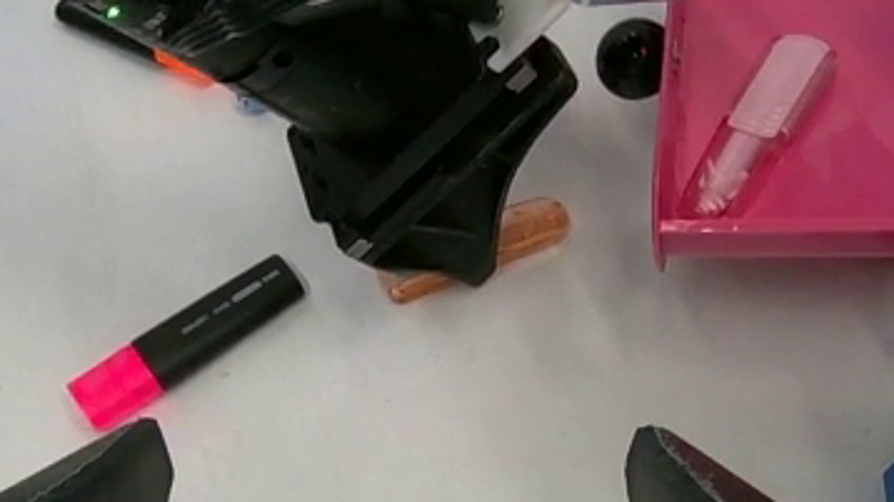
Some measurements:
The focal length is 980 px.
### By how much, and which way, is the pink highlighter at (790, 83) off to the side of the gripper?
0.134m right

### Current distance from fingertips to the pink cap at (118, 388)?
0.281m

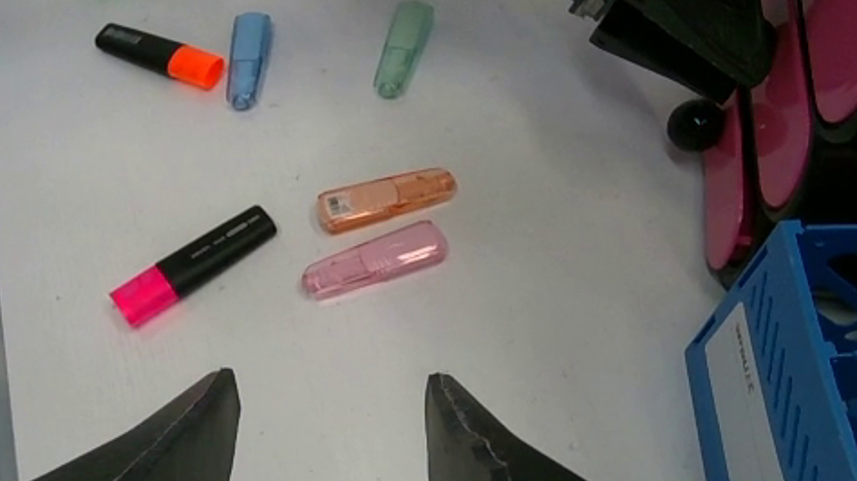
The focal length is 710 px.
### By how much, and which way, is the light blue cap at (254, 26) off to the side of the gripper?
0.073m left

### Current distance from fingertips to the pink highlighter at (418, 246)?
0.272m

